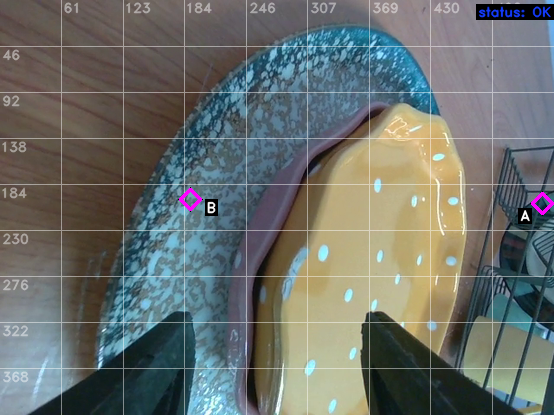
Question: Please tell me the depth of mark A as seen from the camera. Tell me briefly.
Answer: 52.2 cm or so.

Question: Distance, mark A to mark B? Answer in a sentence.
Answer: That's roughly 60.0 cm.

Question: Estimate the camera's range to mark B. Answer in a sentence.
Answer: It's roughly 12.3 cm from the lens.

